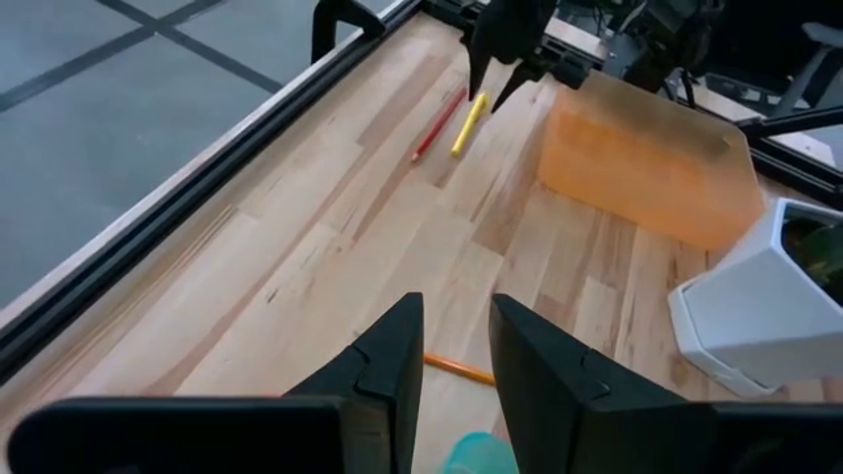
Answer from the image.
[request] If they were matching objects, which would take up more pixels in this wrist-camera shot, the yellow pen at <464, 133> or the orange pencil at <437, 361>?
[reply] the orange pencil
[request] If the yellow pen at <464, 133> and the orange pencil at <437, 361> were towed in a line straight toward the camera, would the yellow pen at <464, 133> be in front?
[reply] no
